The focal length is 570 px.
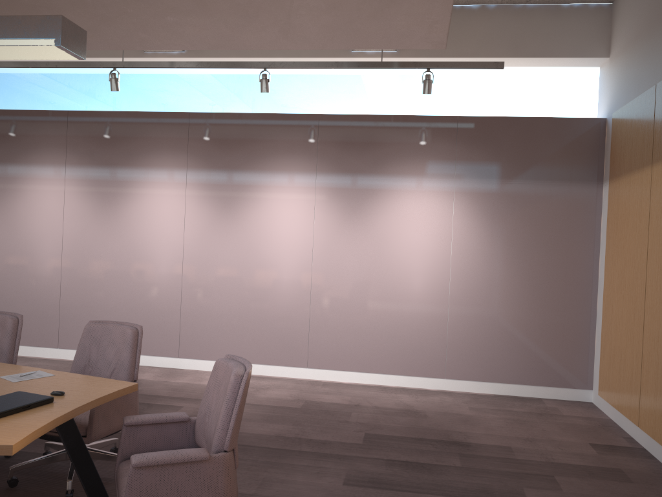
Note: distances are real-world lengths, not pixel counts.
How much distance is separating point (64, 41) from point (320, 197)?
13.5 feet

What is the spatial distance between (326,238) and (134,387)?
3.66 metres

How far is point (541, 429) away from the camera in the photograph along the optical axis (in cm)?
512

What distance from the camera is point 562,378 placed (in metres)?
6.18

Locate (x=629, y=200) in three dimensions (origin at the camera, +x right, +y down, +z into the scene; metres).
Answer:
(2.77, -0.45, 5.33)

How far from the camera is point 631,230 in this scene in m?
5.23

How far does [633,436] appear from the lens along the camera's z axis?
16.4 ft

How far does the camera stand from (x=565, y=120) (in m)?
6.17

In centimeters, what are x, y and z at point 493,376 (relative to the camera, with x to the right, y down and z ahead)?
(178, 140, 629)

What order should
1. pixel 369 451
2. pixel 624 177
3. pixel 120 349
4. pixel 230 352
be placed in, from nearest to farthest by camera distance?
pixel 120 349
pixel 369 451
pixel 624 177
pixel 230 352

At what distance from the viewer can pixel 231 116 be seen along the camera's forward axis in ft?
22.0

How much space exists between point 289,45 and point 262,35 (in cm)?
26

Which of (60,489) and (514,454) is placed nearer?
(60,489)

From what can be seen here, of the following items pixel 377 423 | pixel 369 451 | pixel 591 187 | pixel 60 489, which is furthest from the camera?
pixel 591 187

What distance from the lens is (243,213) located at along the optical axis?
6.69 m

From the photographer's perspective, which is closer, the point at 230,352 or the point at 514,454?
the point at 514,454

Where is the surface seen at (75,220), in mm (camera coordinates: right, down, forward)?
(-3117, -335, 6989)

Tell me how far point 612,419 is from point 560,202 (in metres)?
2.25

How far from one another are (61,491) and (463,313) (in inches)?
169

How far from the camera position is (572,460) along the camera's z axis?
438cm

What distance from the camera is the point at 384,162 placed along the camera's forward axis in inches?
254

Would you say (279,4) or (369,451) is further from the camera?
(369,451)

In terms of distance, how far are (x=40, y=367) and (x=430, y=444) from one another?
4.58 meters
